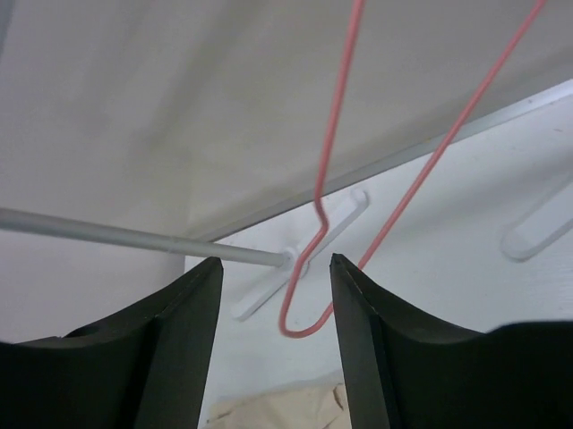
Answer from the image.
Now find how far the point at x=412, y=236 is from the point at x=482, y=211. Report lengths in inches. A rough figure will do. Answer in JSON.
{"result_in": 4}
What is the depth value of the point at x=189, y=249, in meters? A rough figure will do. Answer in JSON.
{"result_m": 0.48}
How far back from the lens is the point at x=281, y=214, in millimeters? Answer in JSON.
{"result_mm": 707}
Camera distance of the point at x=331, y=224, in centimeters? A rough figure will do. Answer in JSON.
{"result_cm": 59}
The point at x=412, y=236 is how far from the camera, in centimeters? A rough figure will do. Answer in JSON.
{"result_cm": 49}
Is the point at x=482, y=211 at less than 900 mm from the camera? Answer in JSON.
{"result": true}
